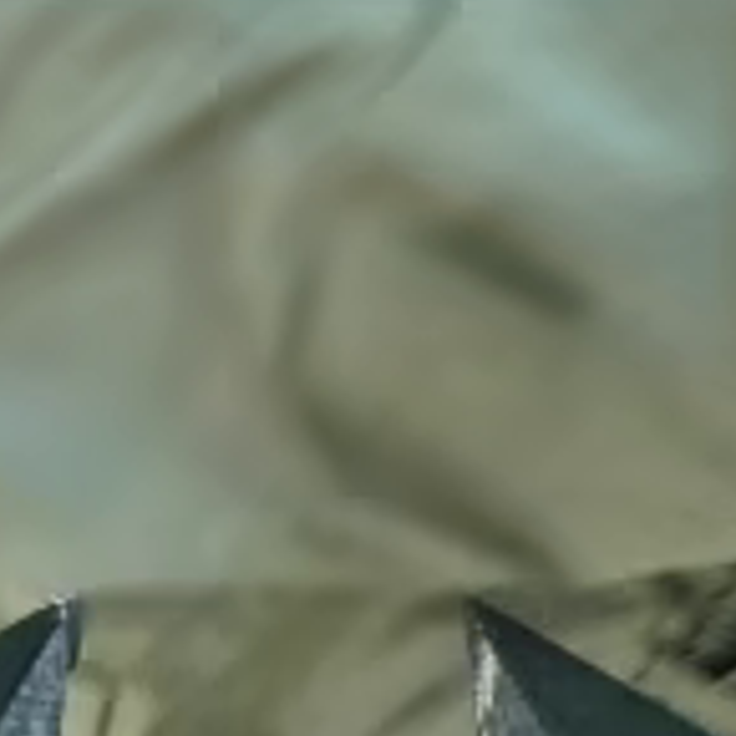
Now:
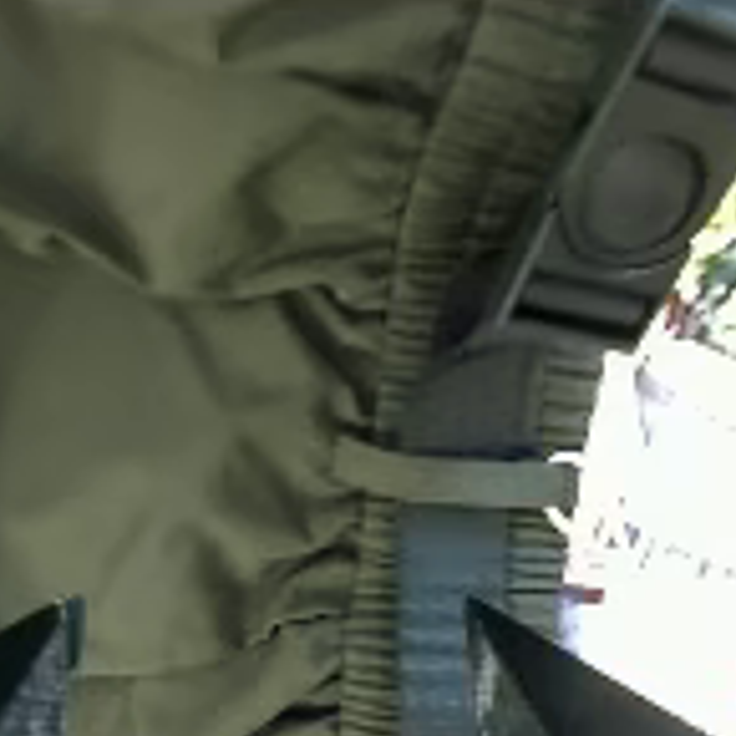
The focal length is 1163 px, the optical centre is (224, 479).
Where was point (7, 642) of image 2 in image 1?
on the gripper
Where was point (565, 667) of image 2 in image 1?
on the gripper
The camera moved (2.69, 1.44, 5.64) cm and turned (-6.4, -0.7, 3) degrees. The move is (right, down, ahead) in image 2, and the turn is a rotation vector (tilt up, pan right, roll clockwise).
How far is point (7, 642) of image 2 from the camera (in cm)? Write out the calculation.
In image 1: it moves with the camera, so can't triangulate
Depth ≈ 14.8 cm
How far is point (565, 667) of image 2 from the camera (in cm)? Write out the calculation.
In image 1: it moves with the camera, so can't triangulate
Depth ≈ 13.9 cm
